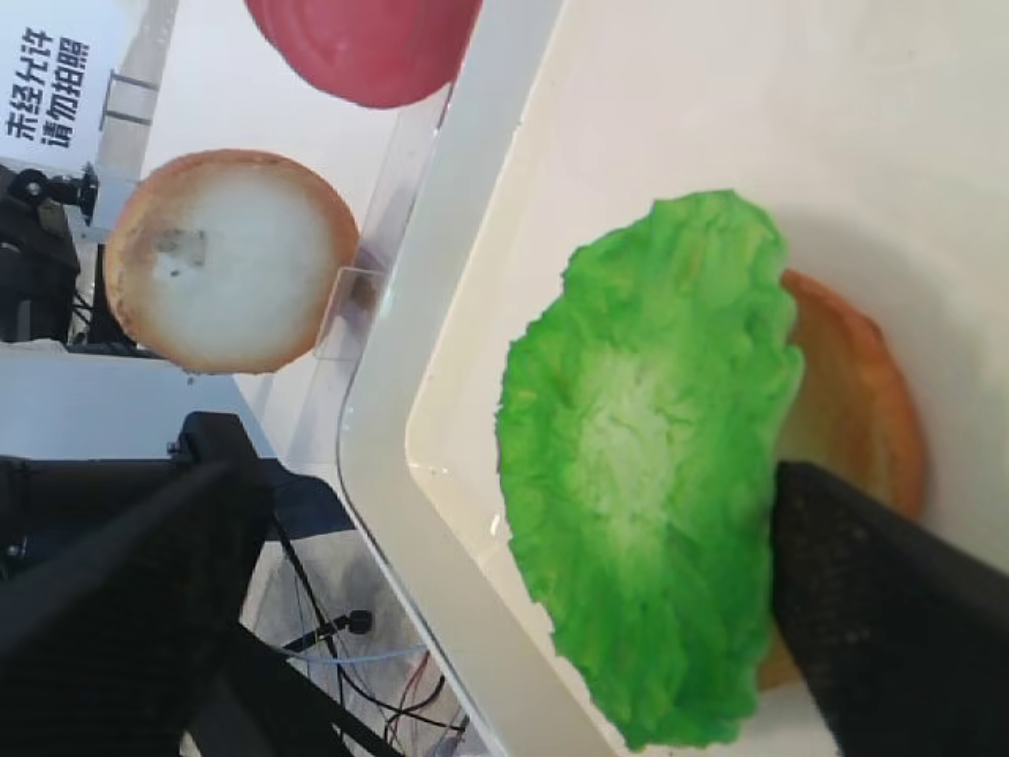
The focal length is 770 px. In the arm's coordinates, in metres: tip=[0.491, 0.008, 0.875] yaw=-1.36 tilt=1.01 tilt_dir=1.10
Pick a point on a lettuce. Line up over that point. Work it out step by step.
Lettuce: pixel (647, 458)
Going straight down, the gripper lands at: (593, 511)
Error right in the picture ≈ 0.011 m
Error up in the picture ≈ 0.009 m
Picture right, in the arm's axes = (cos(yaw), sin(yaw)) = (cos(-1.36), sin(-1.36)) = (0.209, -0.978)
Picture up, in the arm's axes = (-sin(yaw), cos(yaw)) = (0.978, 0.209)
Move = error right × picture right + error up × picture up = 0.011 × (0.209, -0.978) + 0.009 × (0.978, 0.209) = (0.011, -0.009) m
Target = tip + move = (0.491, 0.008) + (0.011, -0.009) = (0.502, -0.001) m
Length of the move = √(0.011² + (-0.009)²) = 0.014 m
Lined up to begin with (within 0.02 m)? 0.014 < 0.02, so yes
